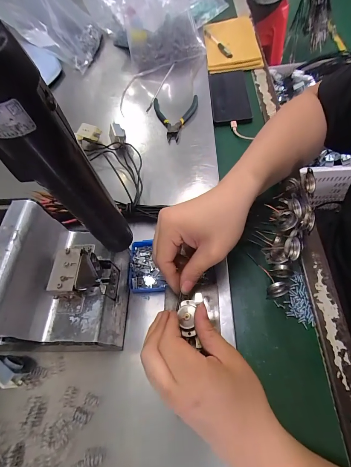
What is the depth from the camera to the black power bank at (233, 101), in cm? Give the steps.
Opposite edges: (232, 71), (238, 122)
Physical size across the view: about 11.0 cm
Apparent size = sqrt((238 - 232)^2 + (122 - 71)^2) = 51 px
Focal length: about 250 px
Depth = focal length * physical size / apparent size = 250 * 11.0 / 51 = 53.9 cm
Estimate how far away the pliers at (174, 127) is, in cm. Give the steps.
Opposite edges: (197, 95), (168, 143)
Physical size across the view: about 10.6 cm
Apparent size = sqrt((197 - 168)^2 + (143 - 95)^2) = 56 px
Depth = focal length * physical size / apparent size = 250 * 10.6 / 56 = 47.3 cm
